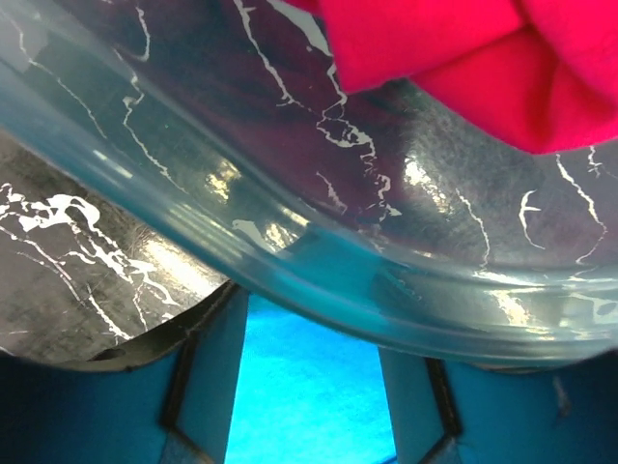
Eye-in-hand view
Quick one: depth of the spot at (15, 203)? About 14 cm.
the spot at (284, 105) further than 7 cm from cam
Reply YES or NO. YES.
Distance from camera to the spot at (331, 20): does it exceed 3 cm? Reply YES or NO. YES.
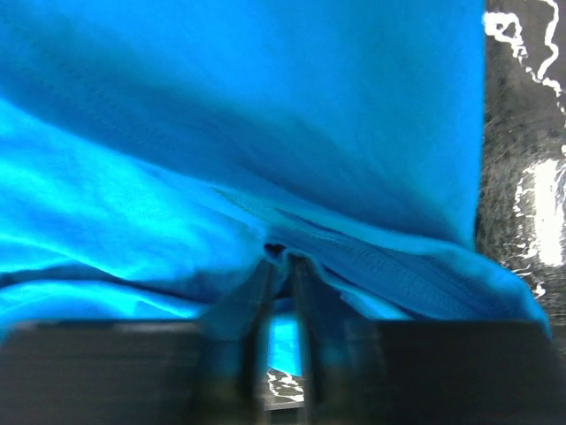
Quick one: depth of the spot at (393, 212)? About 12 cm.
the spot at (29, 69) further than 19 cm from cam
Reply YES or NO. NO.
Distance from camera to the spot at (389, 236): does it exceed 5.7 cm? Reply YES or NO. YES.
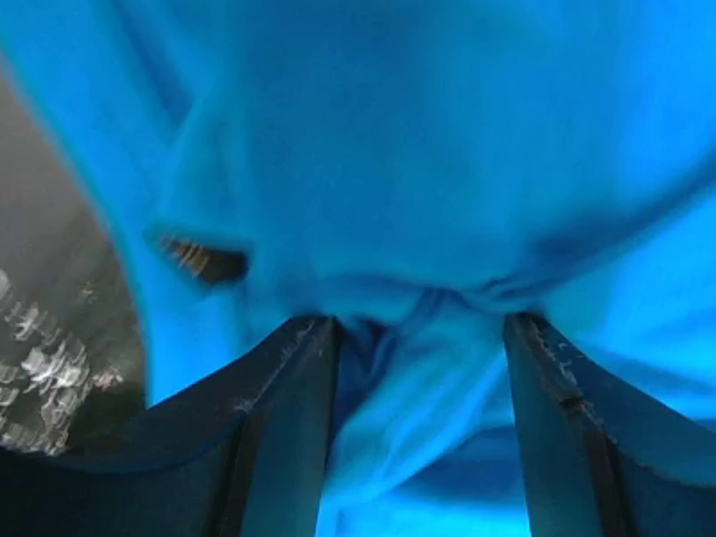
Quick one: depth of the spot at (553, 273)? About 14 cm.
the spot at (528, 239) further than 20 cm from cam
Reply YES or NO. NO.
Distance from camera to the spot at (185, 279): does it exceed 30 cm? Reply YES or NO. NO.
